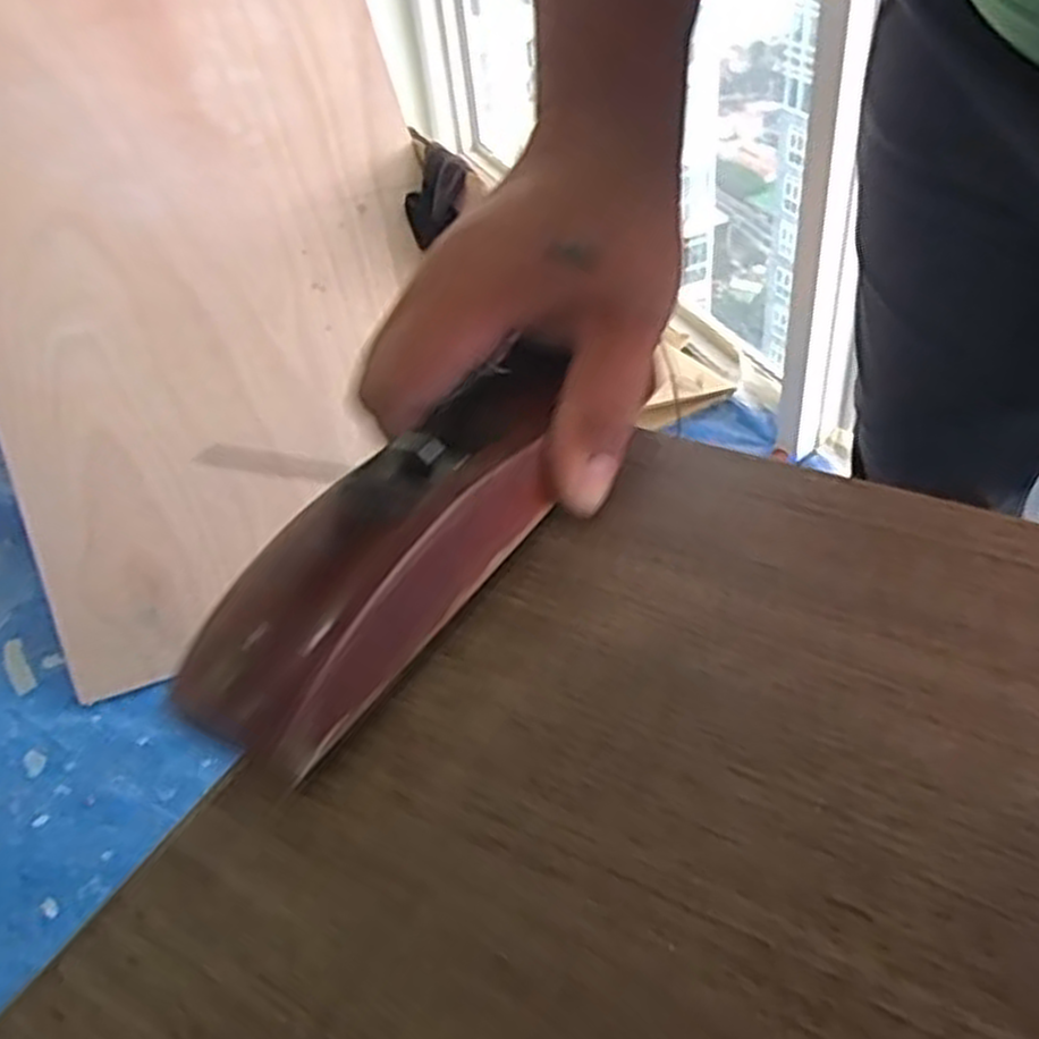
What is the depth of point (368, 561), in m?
0.244
